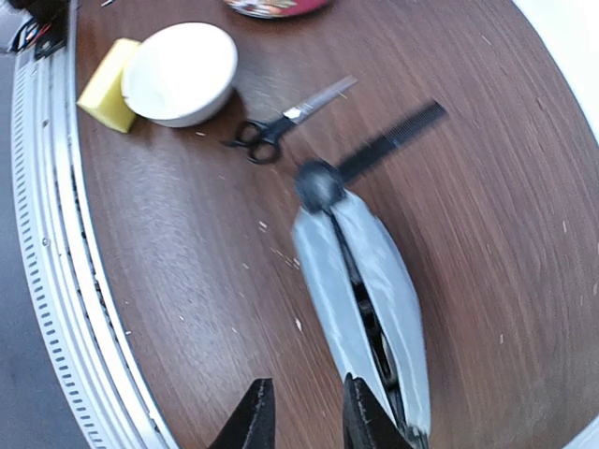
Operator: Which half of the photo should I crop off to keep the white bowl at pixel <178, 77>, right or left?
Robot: right
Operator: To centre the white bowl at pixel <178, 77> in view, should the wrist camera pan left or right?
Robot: left
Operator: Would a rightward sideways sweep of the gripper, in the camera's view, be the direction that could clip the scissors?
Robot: no
